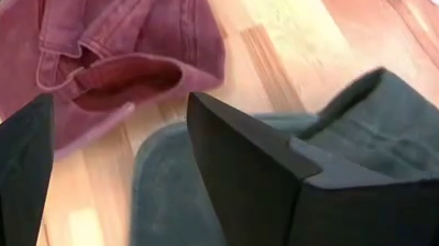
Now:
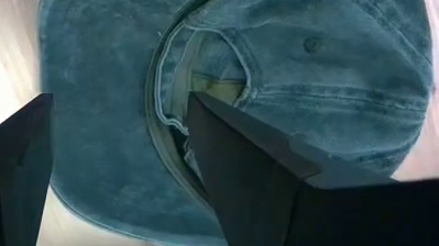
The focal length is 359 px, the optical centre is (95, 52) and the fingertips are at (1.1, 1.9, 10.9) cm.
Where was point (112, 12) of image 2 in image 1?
[195, 170]
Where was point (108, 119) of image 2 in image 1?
out of view
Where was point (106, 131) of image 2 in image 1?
out of view
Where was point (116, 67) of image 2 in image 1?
[197, 223]
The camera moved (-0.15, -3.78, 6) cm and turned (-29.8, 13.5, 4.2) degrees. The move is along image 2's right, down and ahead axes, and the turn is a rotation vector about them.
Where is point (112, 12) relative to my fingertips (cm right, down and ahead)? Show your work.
In image 1: (195, 170)
Lens distortion: small
With the camera's turn undone = (195, 170) rotated by (29.8, -13.5, -4.2) degrees = (106, -27)
Parallax in y = -27 - 12 = -39 px
Pixels from centre = -27 - 52 = -79 px
Depth = (focal length × move down - pixels from centre × move ahead) / parallax = (359 × (-3.78) - (-79) × 6) / (-39) = (-1357.02 - (-474)) / (-39) = -883.02 / (-39) = 22.6 cm
Right of the camera = (x - centre x) × depth / focal length = (112 - 95) × 22.6 / 359 = 1.1 cm
Down from the camera = (y - centre y) × depth / focal length = (12 - 52) × 22.6 / 359 = -2.5 cm
From the fingertips = (right, down, depth) - fingertips = (1.1, -2.5, 22.6) - (1.1, 1.9, 10.9) = (0.0, -4.4, 11.7) cm
Between the fingers? no
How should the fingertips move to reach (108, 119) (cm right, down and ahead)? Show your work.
In image 1: out of view, so can't triangulate
Depth ≈ 23.6 cm
Right of the camera = (x - centre x) × depth / focal length = (108 - 95) × 23.6 / 359 = 0.9 cm
Down from the camera = (y - centre y) × depth / focal length = (119 - 52) × 23.6 / 359 = 4.4 cm
From the fingertips = (right, down, depth) - fingertips = (0.9, 4.4, 23.6) - (1.1, 1.9, 10.9) = (-0.2, 2.5, 12.7) cm
Between the fingers? no
